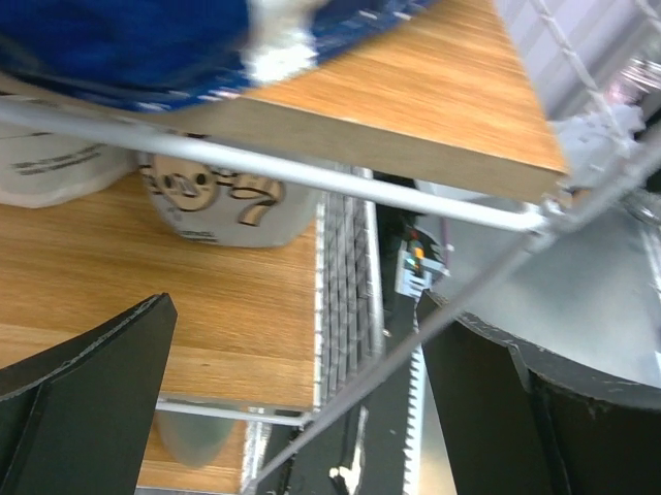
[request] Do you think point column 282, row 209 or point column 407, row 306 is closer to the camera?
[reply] point column 282, row 209
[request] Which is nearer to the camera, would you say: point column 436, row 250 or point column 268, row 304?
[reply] point column 268, row 304
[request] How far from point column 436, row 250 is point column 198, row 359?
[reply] approx. 47.4 centimetres
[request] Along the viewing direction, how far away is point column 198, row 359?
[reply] approx. 20.0 centimetres
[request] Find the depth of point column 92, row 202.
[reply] approx. 22.6 centimetres
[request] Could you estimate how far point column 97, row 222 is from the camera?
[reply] approx. 22.1 centimetres
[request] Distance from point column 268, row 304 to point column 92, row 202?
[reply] approx. 10.7 centimetres
